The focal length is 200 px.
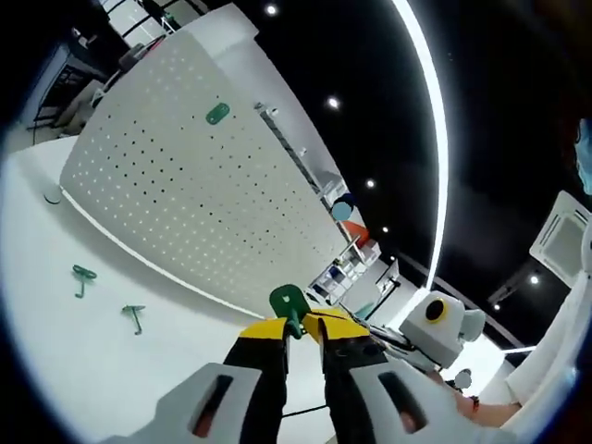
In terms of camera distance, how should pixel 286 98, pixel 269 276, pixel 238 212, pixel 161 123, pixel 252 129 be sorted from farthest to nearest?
pixel 286 98 > pixel 269 276 > pixel 238 212 > pixel 252 129 > pixel 161 123

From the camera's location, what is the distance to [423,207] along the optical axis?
9.783ft

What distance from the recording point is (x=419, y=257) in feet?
13.775

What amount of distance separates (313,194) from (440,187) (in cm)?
209.5

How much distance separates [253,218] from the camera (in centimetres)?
40.6

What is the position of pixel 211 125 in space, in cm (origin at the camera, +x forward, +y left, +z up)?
(27.6, 15.2, 17.3)

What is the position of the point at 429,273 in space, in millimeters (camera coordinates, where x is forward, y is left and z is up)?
(3722, -2979, -1076)

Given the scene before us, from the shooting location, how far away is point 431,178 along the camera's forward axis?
239.5cm

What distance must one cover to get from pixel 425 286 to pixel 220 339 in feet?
20.231

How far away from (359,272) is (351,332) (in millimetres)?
5152

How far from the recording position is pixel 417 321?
0.527 ft

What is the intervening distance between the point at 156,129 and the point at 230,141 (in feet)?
0.457

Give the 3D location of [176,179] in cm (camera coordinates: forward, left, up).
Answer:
(28.5, 21.8, 8.2)

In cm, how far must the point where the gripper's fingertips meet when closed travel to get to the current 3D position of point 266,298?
45.7

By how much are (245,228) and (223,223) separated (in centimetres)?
5.1

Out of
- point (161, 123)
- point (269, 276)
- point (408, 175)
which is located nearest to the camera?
point (161, 123)

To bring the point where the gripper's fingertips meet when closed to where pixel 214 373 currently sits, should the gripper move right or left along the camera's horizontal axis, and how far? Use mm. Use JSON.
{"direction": "left", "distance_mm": 29}

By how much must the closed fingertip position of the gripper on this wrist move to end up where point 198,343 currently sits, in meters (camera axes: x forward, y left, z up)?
(0.146, 0.181, -0.160)

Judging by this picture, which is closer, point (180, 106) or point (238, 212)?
point (180, 106)

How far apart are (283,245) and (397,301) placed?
570.8 centimetres

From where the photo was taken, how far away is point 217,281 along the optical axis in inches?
16.78

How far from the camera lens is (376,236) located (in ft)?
16.263

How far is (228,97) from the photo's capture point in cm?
26.6

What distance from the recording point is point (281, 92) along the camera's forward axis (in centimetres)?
241.9

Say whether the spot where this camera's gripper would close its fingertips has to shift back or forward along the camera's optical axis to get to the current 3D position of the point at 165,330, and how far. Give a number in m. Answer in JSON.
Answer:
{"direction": "forward", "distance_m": 0.104}

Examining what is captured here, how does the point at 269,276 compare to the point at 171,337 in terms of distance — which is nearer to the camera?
the point at 171,337

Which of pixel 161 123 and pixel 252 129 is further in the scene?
pixel 252 129
